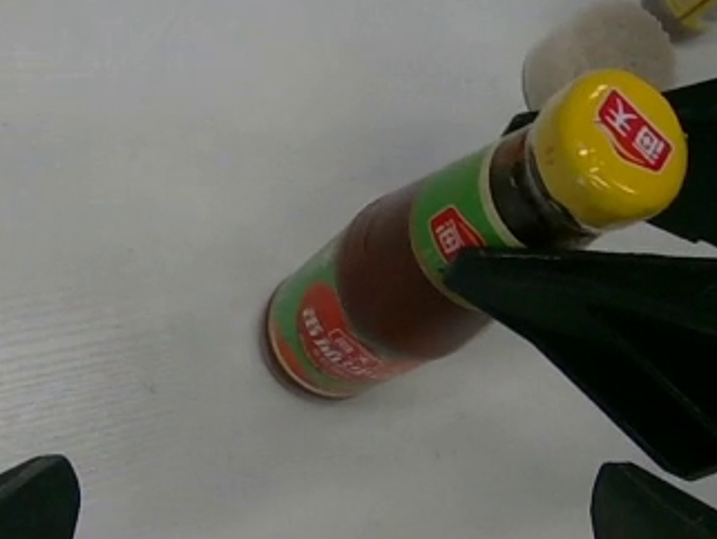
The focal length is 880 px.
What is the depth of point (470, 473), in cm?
36.3
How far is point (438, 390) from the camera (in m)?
0.36
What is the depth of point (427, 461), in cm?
35.7
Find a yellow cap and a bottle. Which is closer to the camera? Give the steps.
Yellow cap: at (610, 146), depth ≈ 17.7 cm
Bottle: at (367, 309), depth ≈ 25.4 cm
Comparison: 17.7 < 25.4
Answer: yellow cap
